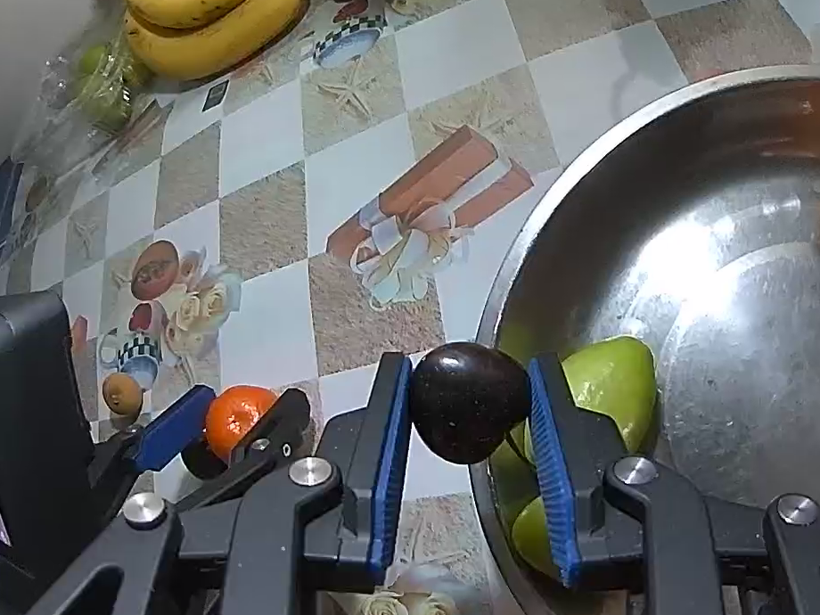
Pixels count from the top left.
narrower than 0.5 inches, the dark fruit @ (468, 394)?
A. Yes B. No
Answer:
B. No
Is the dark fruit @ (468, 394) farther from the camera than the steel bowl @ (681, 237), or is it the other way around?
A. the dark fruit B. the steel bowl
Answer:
B. the steel bowl
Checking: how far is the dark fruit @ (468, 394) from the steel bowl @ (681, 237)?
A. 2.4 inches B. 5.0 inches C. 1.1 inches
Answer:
B. 5.0 inches
